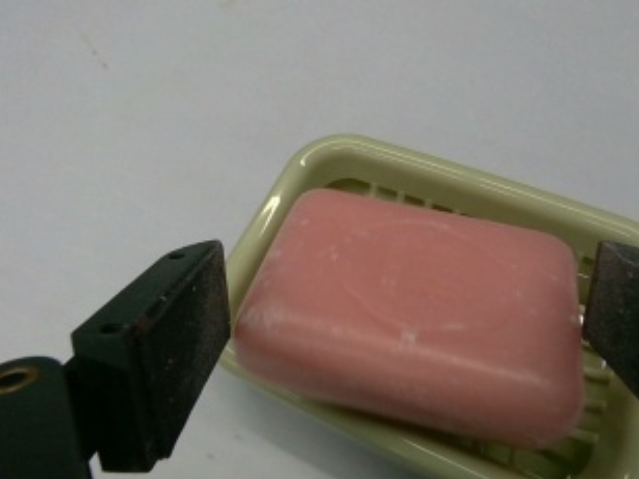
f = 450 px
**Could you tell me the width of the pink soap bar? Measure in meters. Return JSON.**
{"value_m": 0.072}

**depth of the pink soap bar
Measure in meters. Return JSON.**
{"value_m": 0.108}

